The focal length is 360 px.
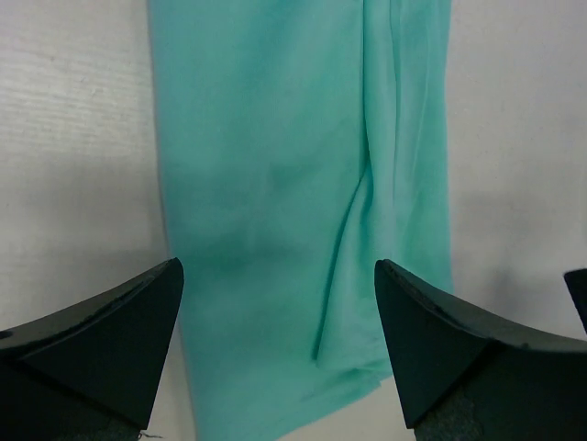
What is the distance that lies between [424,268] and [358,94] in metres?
0.147

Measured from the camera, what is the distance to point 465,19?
0.271 metres

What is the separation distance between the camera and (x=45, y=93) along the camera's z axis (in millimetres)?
154

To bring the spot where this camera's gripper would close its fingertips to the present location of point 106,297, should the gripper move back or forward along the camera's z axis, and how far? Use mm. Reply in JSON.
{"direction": "back", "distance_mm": 49}

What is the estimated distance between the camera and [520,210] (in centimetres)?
34.9

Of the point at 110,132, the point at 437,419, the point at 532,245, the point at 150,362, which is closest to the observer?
the point at 437,419

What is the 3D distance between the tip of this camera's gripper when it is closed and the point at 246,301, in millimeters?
77

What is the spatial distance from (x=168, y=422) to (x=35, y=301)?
101 millimetres

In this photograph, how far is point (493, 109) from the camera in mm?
305

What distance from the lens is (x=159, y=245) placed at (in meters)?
0.188

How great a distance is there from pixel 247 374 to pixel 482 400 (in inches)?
7.10

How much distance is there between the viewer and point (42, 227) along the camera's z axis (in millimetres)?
161

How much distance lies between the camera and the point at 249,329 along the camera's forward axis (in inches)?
8.67

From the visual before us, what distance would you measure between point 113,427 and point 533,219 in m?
0.404

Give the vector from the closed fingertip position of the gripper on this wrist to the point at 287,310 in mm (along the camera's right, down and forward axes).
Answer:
(2, 38, 83)

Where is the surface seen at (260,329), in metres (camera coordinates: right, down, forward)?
(-0.019, 0.065, 0.224)

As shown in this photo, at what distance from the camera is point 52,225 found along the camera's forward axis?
16.3 centimetres

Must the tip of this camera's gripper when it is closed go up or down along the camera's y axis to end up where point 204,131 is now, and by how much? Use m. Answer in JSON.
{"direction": "up", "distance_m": 0.066}

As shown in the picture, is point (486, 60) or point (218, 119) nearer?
point (218, 119)

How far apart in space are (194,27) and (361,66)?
4.20 inches

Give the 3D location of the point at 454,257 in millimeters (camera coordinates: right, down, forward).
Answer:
(141, 29, 311)

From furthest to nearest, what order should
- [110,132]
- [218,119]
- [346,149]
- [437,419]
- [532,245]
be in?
1. [532,245]
2. [346,149]
3. [218,119]
4. [110,132]
5. [437,419]

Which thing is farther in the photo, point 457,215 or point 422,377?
point 457,215

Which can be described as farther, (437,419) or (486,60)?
(486,60)

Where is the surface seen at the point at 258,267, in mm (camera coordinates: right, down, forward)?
(-20, 26, 217)

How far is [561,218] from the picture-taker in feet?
1.285

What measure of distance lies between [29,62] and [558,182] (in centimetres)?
45.1
